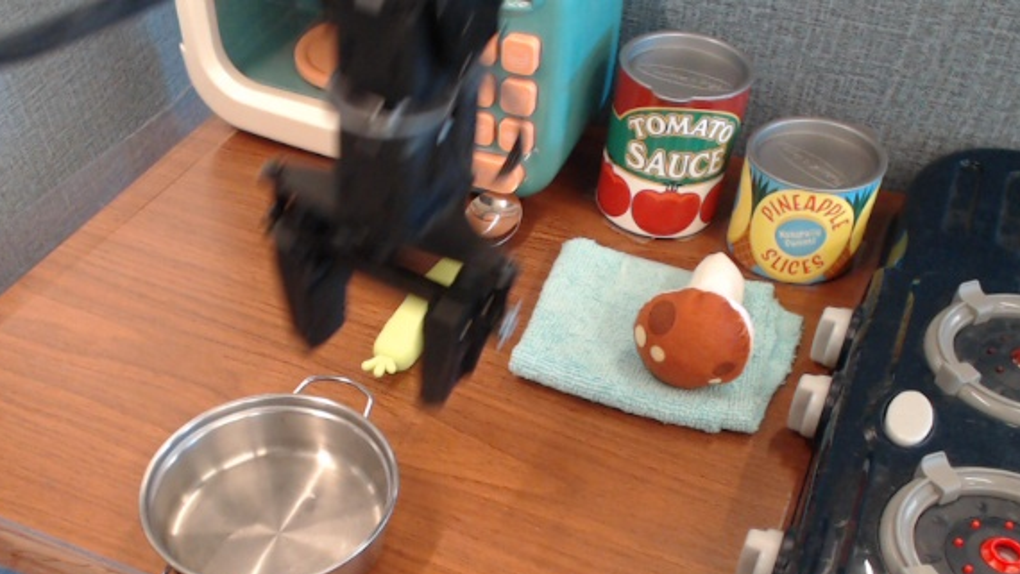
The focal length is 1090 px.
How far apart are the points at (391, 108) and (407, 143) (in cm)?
1.2
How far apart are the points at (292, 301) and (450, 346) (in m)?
0.069
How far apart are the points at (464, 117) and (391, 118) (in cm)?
4.0
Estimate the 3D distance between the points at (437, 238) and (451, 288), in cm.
1.7
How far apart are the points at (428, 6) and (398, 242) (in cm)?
7.9
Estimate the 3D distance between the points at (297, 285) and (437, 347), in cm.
6.0
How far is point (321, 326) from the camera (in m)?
0.416
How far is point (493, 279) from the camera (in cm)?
35.8
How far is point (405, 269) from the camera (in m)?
0.376
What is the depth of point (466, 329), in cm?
36.5
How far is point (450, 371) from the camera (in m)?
0.380
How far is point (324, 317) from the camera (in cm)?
41.6
